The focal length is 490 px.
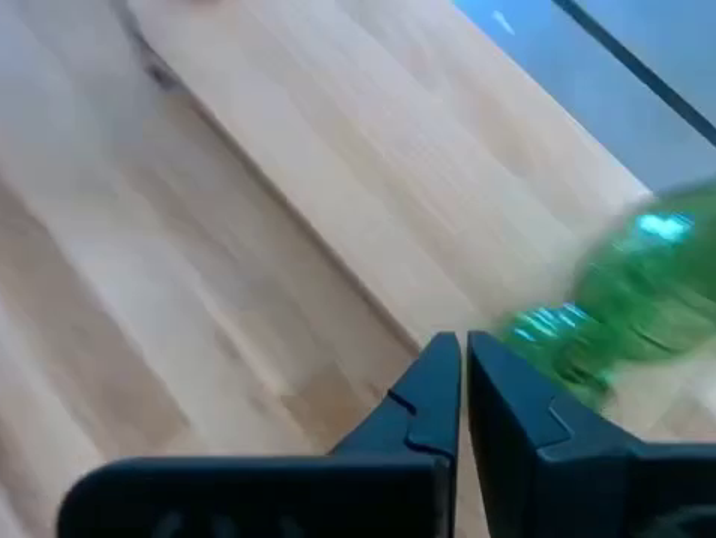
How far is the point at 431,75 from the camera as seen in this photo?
339mm

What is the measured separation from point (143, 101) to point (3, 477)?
249mm

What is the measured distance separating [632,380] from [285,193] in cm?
23.0

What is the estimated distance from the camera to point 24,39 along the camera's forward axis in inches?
15.06

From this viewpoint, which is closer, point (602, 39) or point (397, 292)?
point (397, 292)

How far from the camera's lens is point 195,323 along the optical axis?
0.31 meters

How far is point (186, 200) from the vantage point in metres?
0.34

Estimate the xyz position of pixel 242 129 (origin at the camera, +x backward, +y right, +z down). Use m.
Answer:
(-0.312, -0.070, -0.086)

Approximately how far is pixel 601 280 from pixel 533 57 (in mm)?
1619

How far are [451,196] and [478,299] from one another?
0.228 feet

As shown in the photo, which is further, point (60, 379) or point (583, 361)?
point (60, 379)

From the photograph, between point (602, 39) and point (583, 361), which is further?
point (602, 39)

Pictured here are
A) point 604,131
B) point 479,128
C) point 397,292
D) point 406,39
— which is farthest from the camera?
point 604,131

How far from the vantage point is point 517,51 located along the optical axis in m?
1.60

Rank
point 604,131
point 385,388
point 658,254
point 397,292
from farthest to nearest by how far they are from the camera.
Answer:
point 604,131, point 385,388, point 397,292, point 658,254

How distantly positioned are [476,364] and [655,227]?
0.581 ft

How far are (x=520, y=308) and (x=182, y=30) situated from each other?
28.3 cm

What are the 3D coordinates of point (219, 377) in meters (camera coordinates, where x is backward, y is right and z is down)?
(-0.298, -0.080, 0.064)

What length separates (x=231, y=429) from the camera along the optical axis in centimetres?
28.7

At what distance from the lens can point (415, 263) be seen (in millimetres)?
284

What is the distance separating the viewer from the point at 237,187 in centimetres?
34.7

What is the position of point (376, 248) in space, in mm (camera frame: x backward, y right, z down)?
(-287, 11, -12)

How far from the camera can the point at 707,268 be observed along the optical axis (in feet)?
0.60
